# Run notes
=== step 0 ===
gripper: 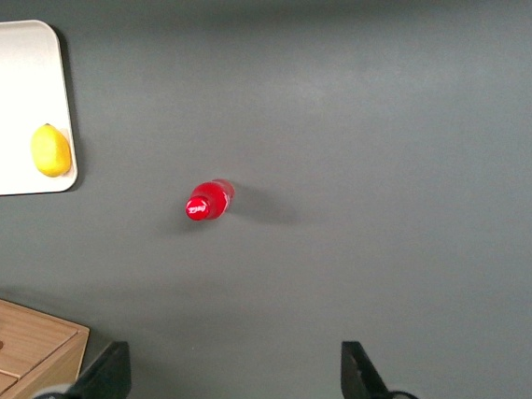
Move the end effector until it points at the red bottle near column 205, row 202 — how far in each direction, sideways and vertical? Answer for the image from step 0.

4.9cm left; 4.4cm up

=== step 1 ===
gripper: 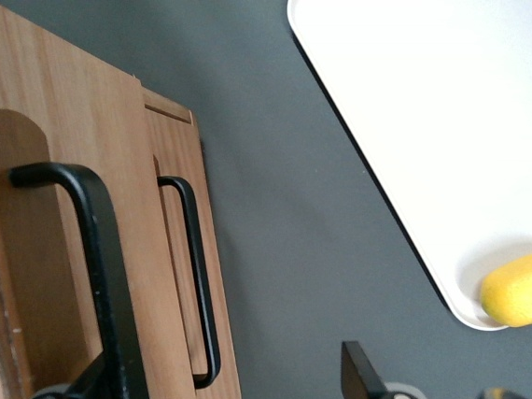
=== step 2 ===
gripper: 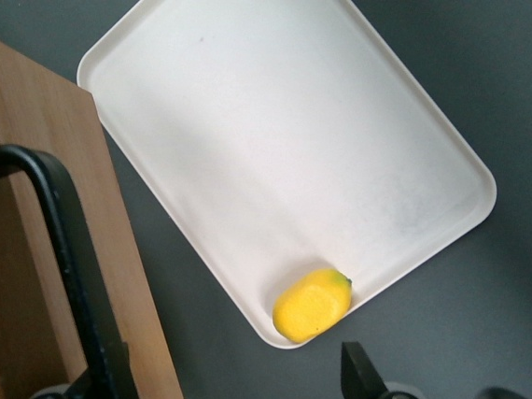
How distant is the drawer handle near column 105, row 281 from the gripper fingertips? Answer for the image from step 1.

about 6.4cm

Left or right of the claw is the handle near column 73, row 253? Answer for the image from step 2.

left

